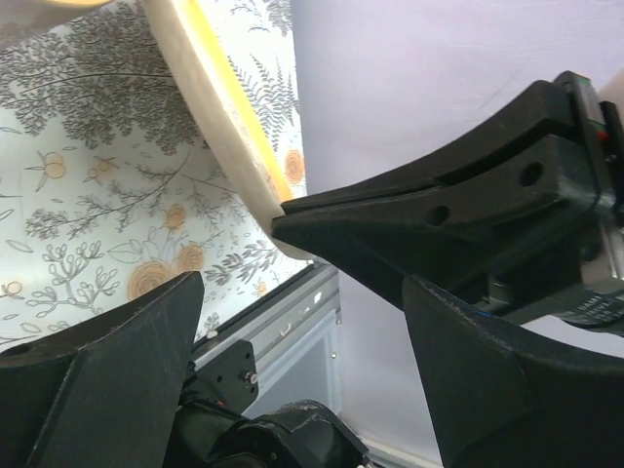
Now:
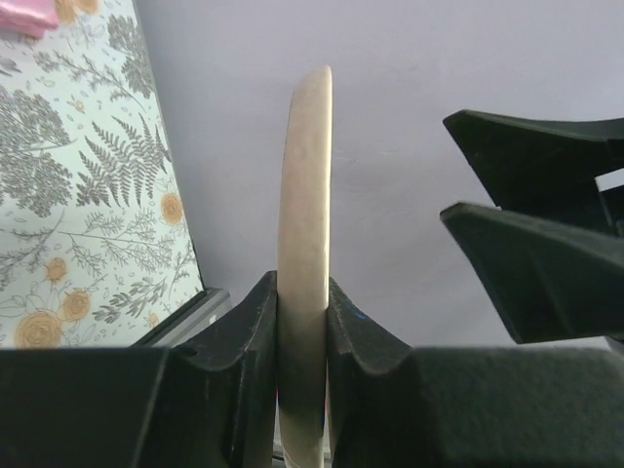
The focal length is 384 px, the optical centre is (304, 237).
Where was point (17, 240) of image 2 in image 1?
[140, 177]
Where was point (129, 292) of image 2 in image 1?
[242, 253]
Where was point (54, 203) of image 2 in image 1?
[180, 141]
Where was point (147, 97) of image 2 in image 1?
[285, 35]
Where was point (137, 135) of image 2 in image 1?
[270, 77]
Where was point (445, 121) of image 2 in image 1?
moved
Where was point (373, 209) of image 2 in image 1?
hidden
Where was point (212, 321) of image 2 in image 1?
[316, 299]
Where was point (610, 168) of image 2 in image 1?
moved
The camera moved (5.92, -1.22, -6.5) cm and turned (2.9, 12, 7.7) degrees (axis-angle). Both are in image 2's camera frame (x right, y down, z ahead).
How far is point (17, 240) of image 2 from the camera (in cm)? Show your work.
In image 1: (140, 177)
Lens distortion: small
Without the rotation = (140, 177) rotated by (-2.9, -12, -7.7) degrees = (29, 221)
Shift in y = 221 − 240 = -19 px
Pixels from centre = 221 − 237 = -16 px
Depth = (focal length × move down − pixels from centre × move ahead) ÷ shift = (384 × (-1.22) − (-16) × (-6.5)) ÷ (-19) = (-468.48 − 104) ÷ (-19) = -572.48 ÷ (-19) = 30.1 cm
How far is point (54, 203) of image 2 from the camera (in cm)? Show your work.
In image 1: (180, 141)
Lens distortion: small
Without the rotation = (180, 141) rotated by (-2.9, -12, -7.7) degrees = (73, 178)
Shift in y = 178 − 203 = -25 px
Pixels from centre = 178 − 237 = -59 px
Depth = (focal length × move down − pixels from centre × move ahead) ÷ shift = (384 × (-1.22) − (-59) × (-6.5)) ÷ (-25) = (-468.48 − 383.5) ÷ (-25) = -851.98 ÷ (-25) = 34.1 cm
